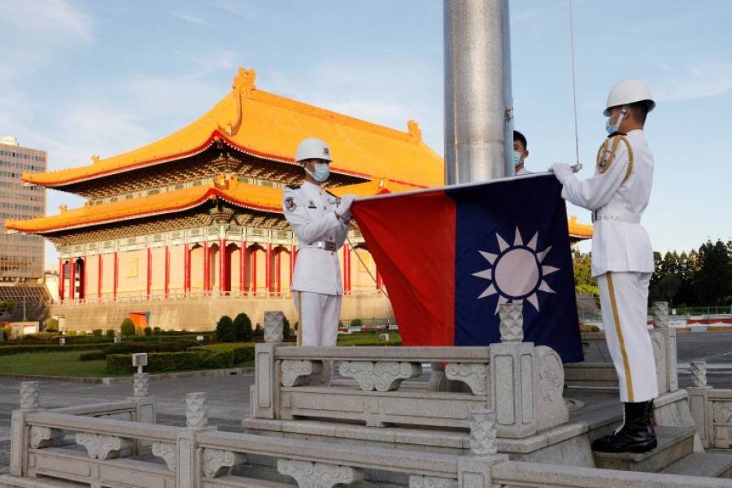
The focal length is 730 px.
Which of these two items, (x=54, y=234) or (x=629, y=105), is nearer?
(x=629, y=105)

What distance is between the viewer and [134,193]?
122 ft

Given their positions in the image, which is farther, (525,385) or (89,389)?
(89,389)

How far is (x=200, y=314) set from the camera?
32.2 meters

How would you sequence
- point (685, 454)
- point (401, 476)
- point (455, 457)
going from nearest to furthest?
point (455, 457) → point (401, 476) → point (685, 454)

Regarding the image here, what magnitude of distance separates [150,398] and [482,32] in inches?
169

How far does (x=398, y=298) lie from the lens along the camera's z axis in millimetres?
5863

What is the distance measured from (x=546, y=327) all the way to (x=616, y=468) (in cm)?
120

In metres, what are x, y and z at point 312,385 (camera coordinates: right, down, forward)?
(-0.39, 1.05, 5.37)

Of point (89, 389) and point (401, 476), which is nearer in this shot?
point (401, 476)

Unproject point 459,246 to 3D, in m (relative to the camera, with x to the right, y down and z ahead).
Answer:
(0.72, 0.02, 5.59)

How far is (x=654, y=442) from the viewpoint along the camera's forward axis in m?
4.59

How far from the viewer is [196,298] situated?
107 feet

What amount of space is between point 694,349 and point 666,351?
16972 mm

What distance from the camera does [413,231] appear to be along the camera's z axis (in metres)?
5.82

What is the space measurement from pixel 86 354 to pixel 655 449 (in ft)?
63.2

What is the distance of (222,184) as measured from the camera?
101 ft

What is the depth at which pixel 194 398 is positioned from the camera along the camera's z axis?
15.0 feet

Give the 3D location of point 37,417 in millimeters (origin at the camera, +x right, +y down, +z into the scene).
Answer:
(-2552, 1347, 5629)

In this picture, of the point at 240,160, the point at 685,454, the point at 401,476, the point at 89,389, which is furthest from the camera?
the point at 240,160

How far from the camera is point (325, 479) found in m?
3.97

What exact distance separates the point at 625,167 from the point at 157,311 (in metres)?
31.5

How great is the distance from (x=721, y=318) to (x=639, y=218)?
1573 inches
